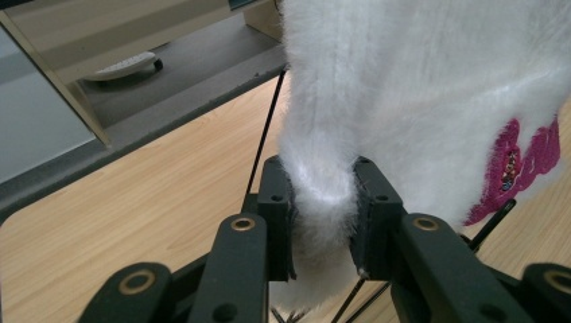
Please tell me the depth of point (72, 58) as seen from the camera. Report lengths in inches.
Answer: 43.1 inches
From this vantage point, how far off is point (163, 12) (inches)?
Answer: 47.4 inches
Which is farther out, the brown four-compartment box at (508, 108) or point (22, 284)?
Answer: not in the image
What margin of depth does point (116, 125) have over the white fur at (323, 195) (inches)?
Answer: 52.9 inches
